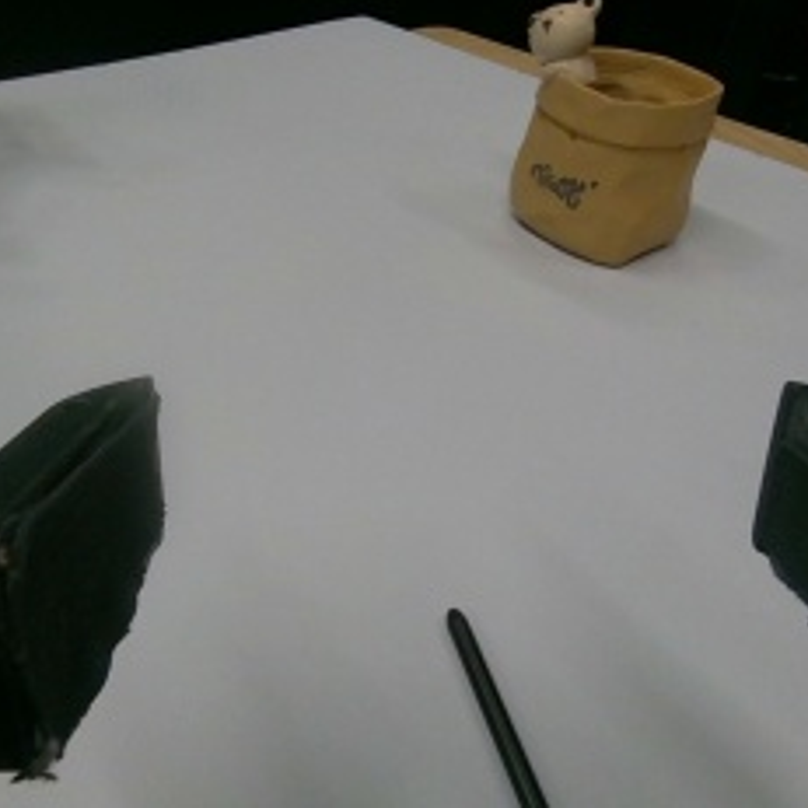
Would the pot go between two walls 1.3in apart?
no
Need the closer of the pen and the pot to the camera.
It looks like the pen is nearer.
